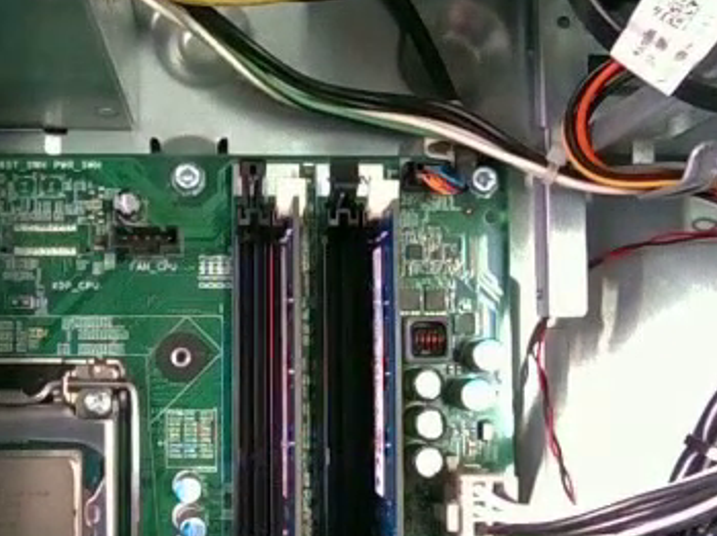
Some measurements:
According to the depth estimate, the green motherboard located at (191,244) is 19.5 centimeters from the camera.
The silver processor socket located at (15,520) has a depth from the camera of 17.3 centimeters.
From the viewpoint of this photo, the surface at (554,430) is 21.6 centimeters away.
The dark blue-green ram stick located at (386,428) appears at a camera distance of 17.6 centimeters.
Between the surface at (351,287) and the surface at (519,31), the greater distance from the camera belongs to the surface at (519,31).
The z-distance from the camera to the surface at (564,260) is 21.5 centimeters.
